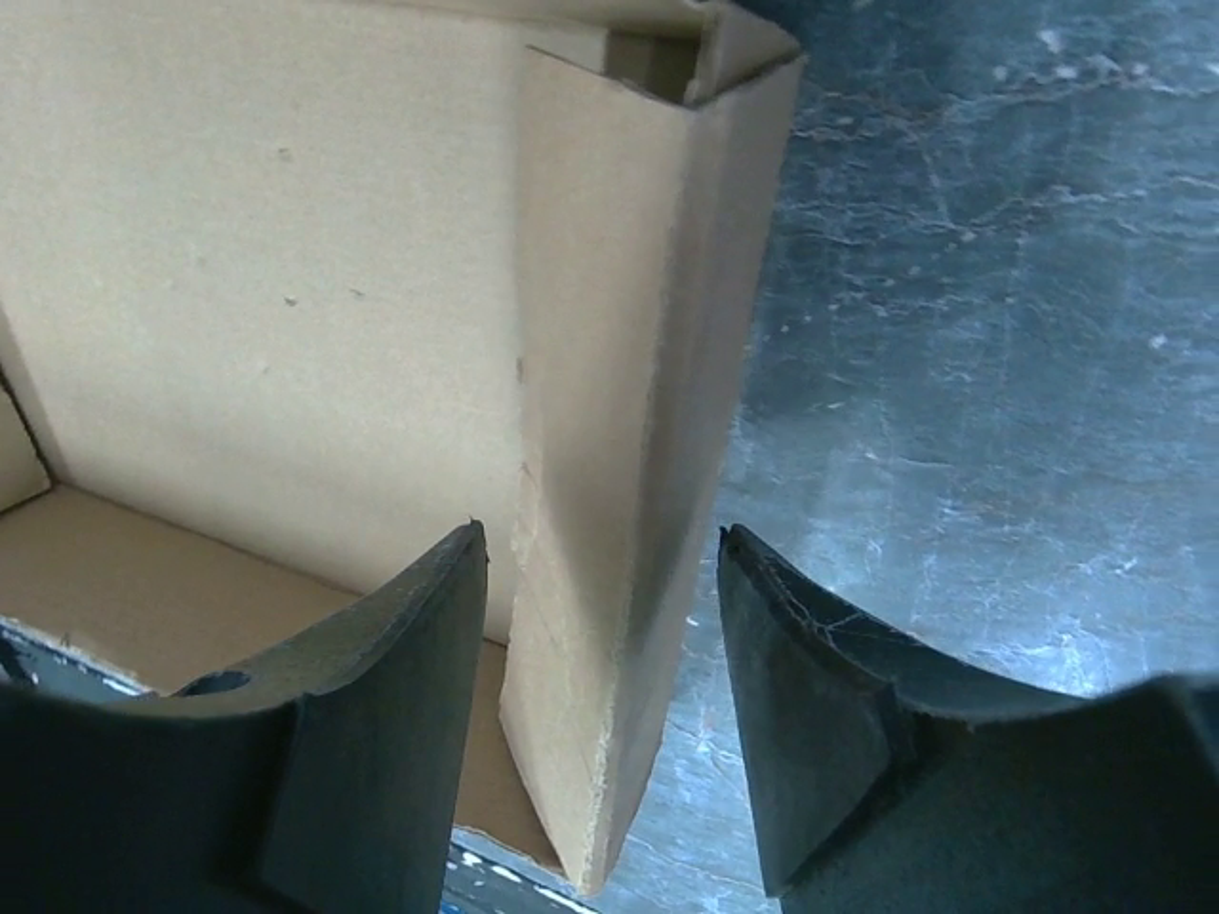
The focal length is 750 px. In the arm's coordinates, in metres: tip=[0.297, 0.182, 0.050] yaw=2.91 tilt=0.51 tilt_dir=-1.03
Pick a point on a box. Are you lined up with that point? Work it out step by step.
Box: pixel (366, 275)
Spot straight below the gripper: (600, 543)
Offset right in the image: about -0.075 m
Offset up in the image: about 0.037 m
Image right, in the arm's axes = (cos(yaw), sin(yaw)) = (cos(2.91), sin(2.91)) = (-0.973, 0.230)
Image up, in the arm's axes = (-sin(yaw), cos(yaw)) = (-0.230, -0.973)
Move = offset right * image right + offset up * image up = -0.075 * (-0.973, 0.230) + 0.037 * (-0.230, -0.973) = (0.064, -0.053) m
New position = tip + move = (0.297, 0.182) + (0.064, -0.053) = (0.361, 0.129) m
Length of the move = sqrt(0.064^2 + (-0.053)^2) = 0.083 m
Lined up (within 0.02 m)? 0.083 >= 0.02, so no
